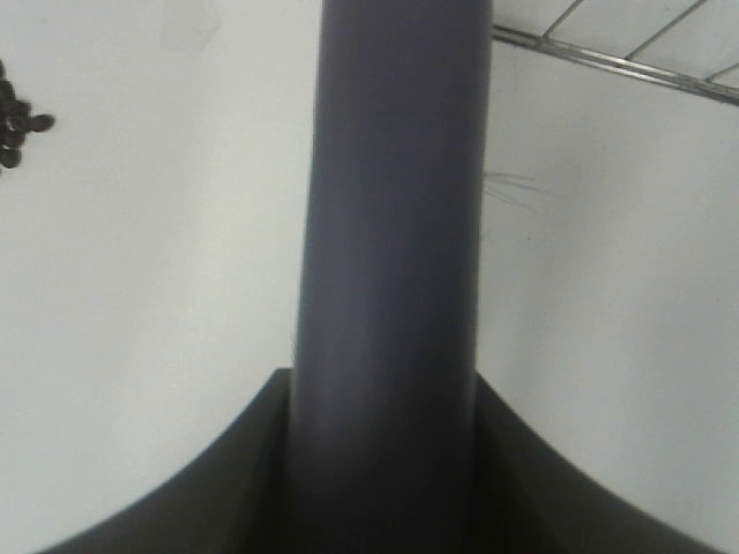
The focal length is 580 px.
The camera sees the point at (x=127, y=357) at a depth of 28.0 cm.
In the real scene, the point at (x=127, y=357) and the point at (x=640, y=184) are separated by 25.8 cm, point to point.
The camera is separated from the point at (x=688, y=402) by 28.1 cm.
